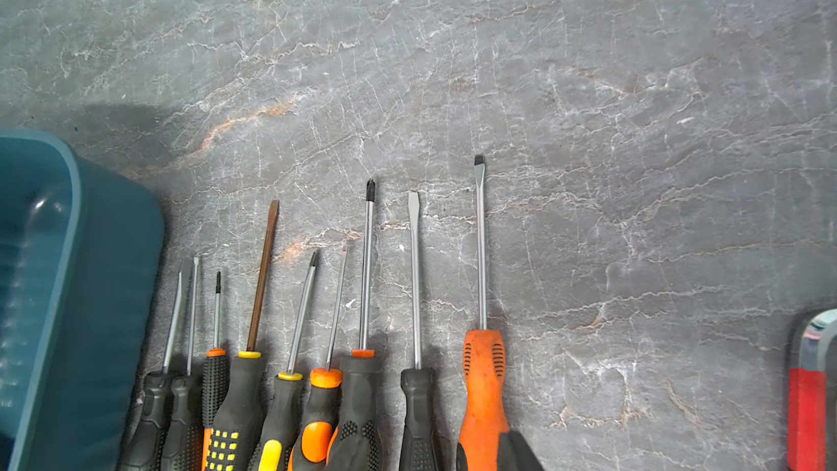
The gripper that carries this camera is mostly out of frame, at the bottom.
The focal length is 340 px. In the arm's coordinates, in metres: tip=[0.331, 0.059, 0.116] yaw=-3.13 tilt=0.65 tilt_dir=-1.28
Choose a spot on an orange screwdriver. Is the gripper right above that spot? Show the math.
Orange screwdriver: at (482, 394)
Spot straight below the gripper: (466, 399)
Offset right in the image ~ 0.009 m
Offset up in the image ~ 0.004 m
Image right, in the arm's axes = (cos(yaw), sin(yaw)) = (cos(-3.13), sin(-3.13)) = (-1.000, -0.012)
Image up, in the arm's axes = (-sin(yaw), cos(yaw)) = (0.012, -1.000)
Move = offset right * image right + offset up * image up = 0.009 * (-1.000, -0.012) + 0.004 * (0.012, -1.000) = (-0.009, -0.004) m
Goal = tip + move = (0.331, 0.059) + (-0.009, -0.004) = (0.322, 0.055) m
Distance to move = sqrt((-0.009)**2 + (-0.004)**2) = 0.010 m
Lined up (within 0.02 m)? 0.010 < 0.02, so yes
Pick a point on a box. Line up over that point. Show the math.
Box: at (53, 316)
Spot straight below the gripper: (466, 399)
Offset right in the image ~ -0.223 m
Offset up in the image ~ 0.039 m
Image right, in the arm's axes = (cos(yaw), sin(yaw)) = (cos(-3.13), sin(-3.13)) = (-1.000, -0.012)
Image up, in the arm's axes = (-sin(yaw), cos(yaw)) = (0.012, -1.000)
Move = offset right * image right + offset up * image up = -0.223 * (-1.000, -0.012) + 0.039 * (0.012, -1.000) = (0.223, -0.036) m
Goal = tip + move = (0.331, 0.059) + (0.223, -0.036) = (0.554, 0.023) m
Distance to move = sqrt(0.223**2 + (-0.036)**2) = 0.226 m
Lined up already (within 0.02 m)? 0.226 >= 0.02, so no
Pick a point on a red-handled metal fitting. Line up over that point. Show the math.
Red-handled metal fitting: at (805, 431)
Spot straight below the gripper: (466, 399)
Offset right in the image ~ 0.153 m
Offset up in the image ~ -0.006 m
Image right, in the arm's axes = (cos(yaw), sin(yaw)) = (cos(-3.13), sin(-3.13)) = (-1.000, -0.012)
Image up, in the arm's axes = (-sin(yaw), cos(yaw)) = (0.012, -1.000)
Move = offset right * image right + offset up * image up = 0.153 * (-1.000, -0.012) + (-0.006) * (0.012, -1.000) = (-0.153, 0.004) m
Goal = tip + move = (0.331, 0.059) + (-0.153, 0.004) = (0.178, 0.063) m
Distance to move = sqrt((-0.153)**2 + 0.004**2) = 0.153 m
Lined up already (within 0.02 m)? 0.153 >= 0.02, so no
